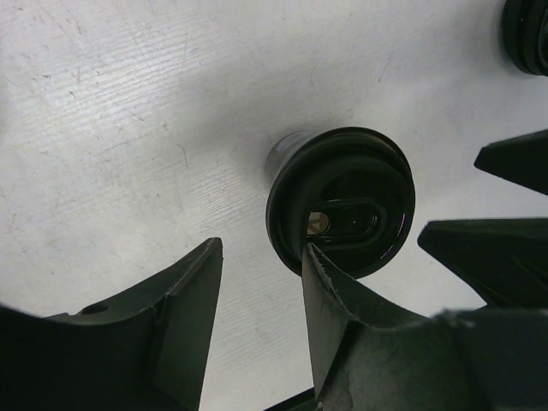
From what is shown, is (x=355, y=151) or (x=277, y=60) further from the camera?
(x=277, y=60)

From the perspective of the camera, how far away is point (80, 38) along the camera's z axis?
21.9 cm

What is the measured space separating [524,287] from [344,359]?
104 millimetres

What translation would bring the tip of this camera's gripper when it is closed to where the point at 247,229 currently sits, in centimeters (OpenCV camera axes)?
(-1.7, 0.1, 14.4)

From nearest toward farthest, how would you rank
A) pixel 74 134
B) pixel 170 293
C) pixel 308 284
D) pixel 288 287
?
pixel 170 293
pixel 308 284
pixel 74 134
pixel 288 287

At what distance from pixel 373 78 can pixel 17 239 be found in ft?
1.00

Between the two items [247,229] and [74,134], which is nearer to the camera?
[74,134]

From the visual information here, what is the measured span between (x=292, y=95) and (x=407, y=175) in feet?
0.39

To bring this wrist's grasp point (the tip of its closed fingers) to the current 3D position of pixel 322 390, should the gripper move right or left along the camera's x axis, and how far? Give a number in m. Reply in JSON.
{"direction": "right", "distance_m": 0.018}

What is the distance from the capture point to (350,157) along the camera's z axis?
0.17 meters

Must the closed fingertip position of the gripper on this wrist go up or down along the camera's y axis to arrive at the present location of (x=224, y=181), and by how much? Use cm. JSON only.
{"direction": "up", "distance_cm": 4.0}

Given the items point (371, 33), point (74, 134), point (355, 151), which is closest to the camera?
point (355, 151)

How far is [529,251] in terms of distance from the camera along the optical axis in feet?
0.38

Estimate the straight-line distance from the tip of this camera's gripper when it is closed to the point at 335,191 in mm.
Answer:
53

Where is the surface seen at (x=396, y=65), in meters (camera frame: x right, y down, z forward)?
(0.102, -0.118, 0.274)

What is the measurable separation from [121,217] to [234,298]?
0.408 ft

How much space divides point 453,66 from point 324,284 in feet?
0.91

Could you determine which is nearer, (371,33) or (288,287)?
(371,33)

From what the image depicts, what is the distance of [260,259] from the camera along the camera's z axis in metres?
0.31

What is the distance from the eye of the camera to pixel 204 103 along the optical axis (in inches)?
9.88

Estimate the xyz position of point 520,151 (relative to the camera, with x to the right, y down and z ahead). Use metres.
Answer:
(0.129, -0.030, 0.173)

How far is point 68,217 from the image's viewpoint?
0.26 metres

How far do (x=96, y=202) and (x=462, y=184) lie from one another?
0.33 metres

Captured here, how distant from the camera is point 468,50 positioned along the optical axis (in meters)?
0.28

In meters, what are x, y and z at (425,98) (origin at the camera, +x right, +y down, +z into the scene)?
(0.133, -0.096, 0.289)

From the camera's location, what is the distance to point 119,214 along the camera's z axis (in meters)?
0.27

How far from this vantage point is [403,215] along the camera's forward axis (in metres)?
0.19
